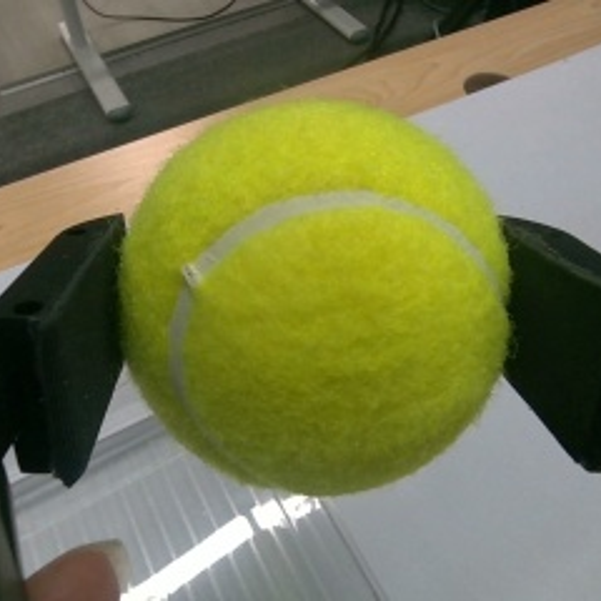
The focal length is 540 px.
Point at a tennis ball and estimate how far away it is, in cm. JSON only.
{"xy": [314, 276], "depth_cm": 7.9}
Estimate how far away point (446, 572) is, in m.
0.222
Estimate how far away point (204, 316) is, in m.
0.082
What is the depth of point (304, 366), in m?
0.081
